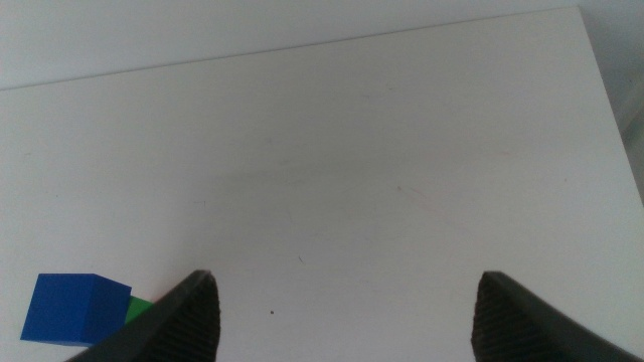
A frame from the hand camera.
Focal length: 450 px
TCP lateral offset to the blue cube at <73, 309> - 0.202 m left
end effector to the blue cube at <73, 309> axial - 0.202 m
